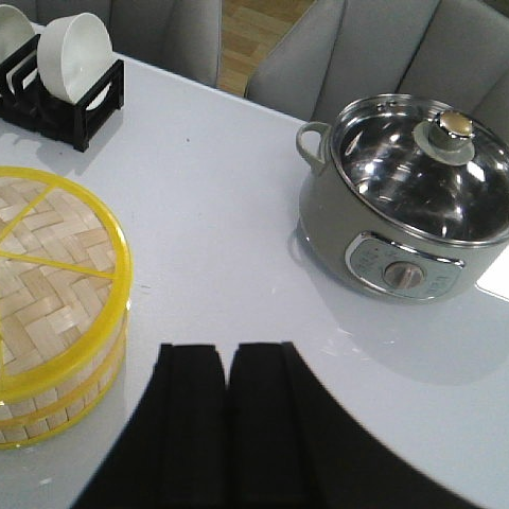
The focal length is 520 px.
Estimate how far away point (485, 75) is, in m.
0.86
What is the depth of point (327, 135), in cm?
62.0
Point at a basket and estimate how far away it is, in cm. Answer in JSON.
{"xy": [9, 260], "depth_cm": 41.3}
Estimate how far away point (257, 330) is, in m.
0.60
